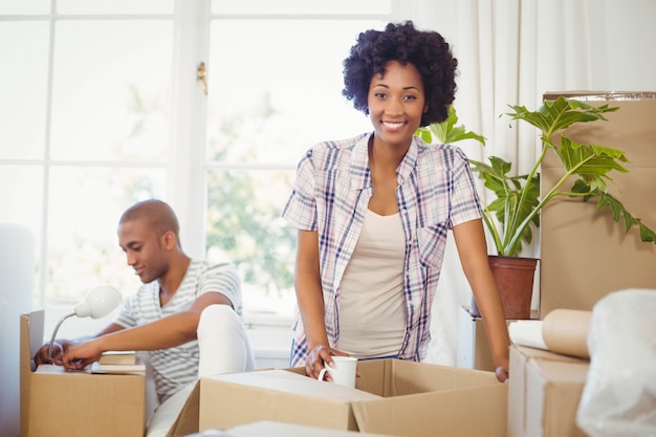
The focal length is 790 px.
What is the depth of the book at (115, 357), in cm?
177.4
